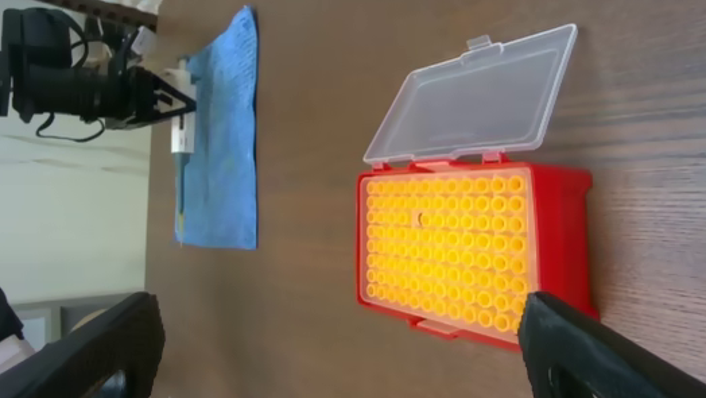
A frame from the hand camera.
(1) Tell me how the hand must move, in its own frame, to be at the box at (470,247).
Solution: right by 64 millimetres, then down by 69 millimetres, then forward by 103 millimetres
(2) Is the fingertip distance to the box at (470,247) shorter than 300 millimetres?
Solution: yes
